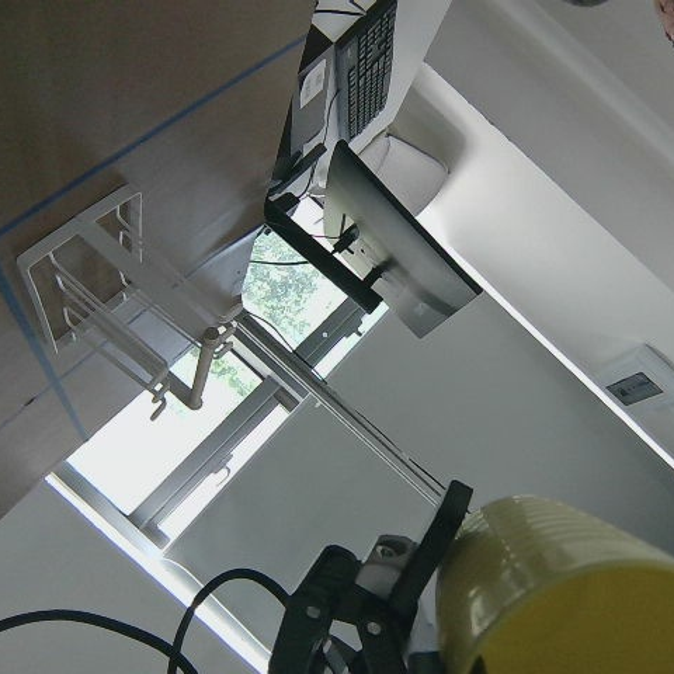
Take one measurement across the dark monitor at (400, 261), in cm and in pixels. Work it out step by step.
True span ≈ 31.2 cm
Opposite edges: (326, 182), (450, 315)
Apparent span = √((450 - 326)² + (315 - 182)²) = 182 px
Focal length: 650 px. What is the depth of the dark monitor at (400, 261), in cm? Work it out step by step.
Distance = focal length × true span / apparent span = 650 × 31.2 / 182 = 111.4 cm
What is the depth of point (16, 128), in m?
0.461
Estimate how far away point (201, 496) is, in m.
2.556
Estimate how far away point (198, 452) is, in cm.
258.6
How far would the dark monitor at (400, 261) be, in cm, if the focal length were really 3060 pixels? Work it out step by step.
Distance = focal length × true span / apparent span = 3060 × 31.2 / 182 = 524.6 cm
